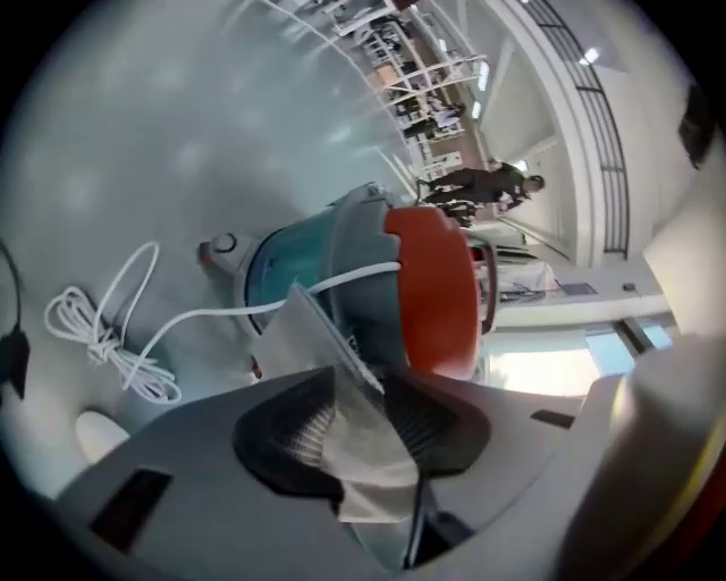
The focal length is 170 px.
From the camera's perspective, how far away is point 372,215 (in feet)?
0.562

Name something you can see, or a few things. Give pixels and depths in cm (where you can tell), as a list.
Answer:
- smooth grey floor (137, 146)
- white looped cord (101, 328)
- vacuum (431, 295): 13.4 cm

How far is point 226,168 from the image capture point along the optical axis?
29.8cm

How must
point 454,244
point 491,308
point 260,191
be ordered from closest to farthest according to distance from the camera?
point 454,244
point 491,308
point 260,191

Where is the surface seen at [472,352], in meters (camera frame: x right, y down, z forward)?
(0.099, 0.058, 0.133)

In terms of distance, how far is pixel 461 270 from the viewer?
0.124 m

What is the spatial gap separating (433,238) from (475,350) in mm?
106

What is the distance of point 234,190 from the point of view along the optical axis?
12.54 inches

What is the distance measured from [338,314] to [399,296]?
0.058 metres

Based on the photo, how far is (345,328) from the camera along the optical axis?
15.7 centimetres

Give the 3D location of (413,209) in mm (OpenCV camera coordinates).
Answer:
(56, -84, 173)

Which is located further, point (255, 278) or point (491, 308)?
point (255, 278)

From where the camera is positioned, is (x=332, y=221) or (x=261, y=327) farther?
(x=261, y=327)

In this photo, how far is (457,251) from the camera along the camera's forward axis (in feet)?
0.417

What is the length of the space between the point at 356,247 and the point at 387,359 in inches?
4.37

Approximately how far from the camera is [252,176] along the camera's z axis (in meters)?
0.356

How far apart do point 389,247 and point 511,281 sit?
79.48 inches

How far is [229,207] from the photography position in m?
0.312
